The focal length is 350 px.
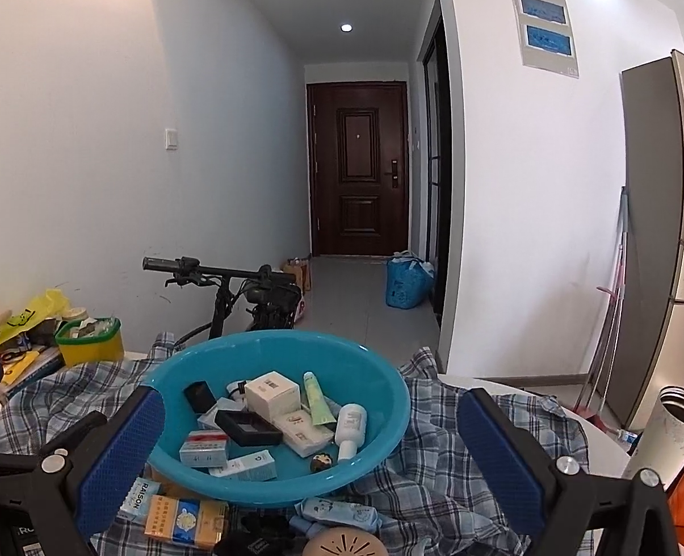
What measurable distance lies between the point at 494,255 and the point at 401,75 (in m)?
3.148

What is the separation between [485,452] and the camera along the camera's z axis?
0.084m

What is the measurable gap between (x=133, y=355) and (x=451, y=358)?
1517 mm

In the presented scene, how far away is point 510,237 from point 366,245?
2.901 metres

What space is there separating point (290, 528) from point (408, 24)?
131.84 inches

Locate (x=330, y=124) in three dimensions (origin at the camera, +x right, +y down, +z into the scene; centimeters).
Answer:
(-10.7, -187.0, 396.4)

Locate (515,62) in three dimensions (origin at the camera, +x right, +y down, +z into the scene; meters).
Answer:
(0.830, -0.991, 1.247)

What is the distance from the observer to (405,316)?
105.49 inches

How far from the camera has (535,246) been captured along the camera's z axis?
1498 mm

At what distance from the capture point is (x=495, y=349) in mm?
1686

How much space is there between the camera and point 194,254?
1597 mm

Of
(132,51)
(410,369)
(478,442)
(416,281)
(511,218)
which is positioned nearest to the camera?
(478,442)

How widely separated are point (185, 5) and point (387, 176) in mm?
3169

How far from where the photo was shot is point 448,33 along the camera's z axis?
4.632 ft

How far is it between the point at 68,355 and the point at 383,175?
3961 mm

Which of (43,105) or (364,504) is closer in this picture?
(364,504)

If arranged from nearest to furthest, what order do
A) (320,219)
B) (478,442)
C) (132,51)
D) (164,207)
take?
(478,442) → (132,51) → (164,207) → (320,219)

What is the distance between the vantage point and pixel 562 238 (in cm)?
146.3

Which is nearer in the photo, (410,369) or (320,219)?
(410,369)

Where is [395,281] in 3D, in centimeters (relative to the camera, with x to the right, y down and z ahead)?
(43.6, 2.7, 283.2)

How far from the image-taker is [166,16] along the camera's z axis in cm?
106.3

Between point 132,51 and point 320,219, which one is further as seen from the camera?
point 320,219

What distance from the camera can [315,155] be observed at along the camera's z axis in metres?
4.097
